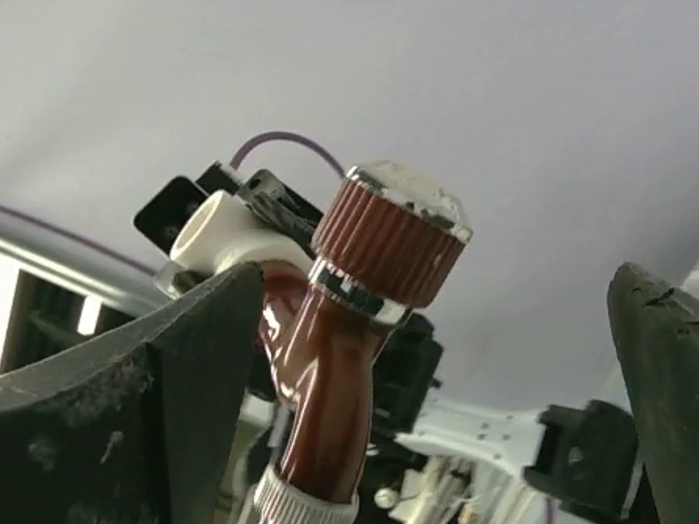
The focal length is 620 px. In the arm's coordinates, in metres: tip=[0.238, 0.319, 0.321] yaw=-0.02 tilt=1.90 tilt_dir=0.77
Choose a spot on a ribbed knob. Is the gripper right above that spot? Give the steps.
Ribbed knob: pixel (394, 236)
Where the gripper would land: (433, 278)
Gap right in the image ≈ 0.005 m (measured parallel to the ground, though from here the point appears left of the landing spot)
Gap up in the image ≈ 0.000 m
Image right, in the arm's axes = (cos(yaw), sin(yaw)) = (cos(-0.02), sin(-0.02)) = (1.000, -0.020)
Image up, in the arm's axes = (-sin(yaw), cos(yaw)) = (0.020, 1.000)
Move = gap right × image right + gap up × image up = 0.005 × (1.000, -0.020) + 0.000 × (0.020, 1.000) = (0.005, 0.000) m
Target = tip + move = (0.238, 0.319) + (0.005, 0.000) = (0.243, 0.319) m
Length of the move = √(0.005² + 0.000²) = 0.005 m
Lined up (within 0.02 m)? 0.005 < 0.02, so yes
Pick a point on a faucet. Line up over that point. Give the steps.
Faucet: pixel (322, 377)
Where the gripper would land: (433, 278)
Gap right in the image ≈ -0.034 m
Gap up in the image ≈ 0.000 m
Image right, in the arm's axes = (cos(yaw), sin(yaw)) = (cos(-0.02), sin(-0.02)) = (1.000, -0.020)
Image up, in the arm's axes = (-sin(yaw), cos(yaw)) = (0.020, 1.000)
Move = gap right × image right + gap up × image up = -0.034 × (1.000, -0.020) + 0.000 × (0.020, 1.000) = (-0.034, 0.001) m
Target = tip + move = (0.238, 0.319) + (-0.034, 0.001) = (0.204, 0.320) m
Length of the move = √((-0.034)² + 0.001²) = 0.034 m
Lined up before the move (within 0.02 m)? 0.034 ≥ 0.02, so no
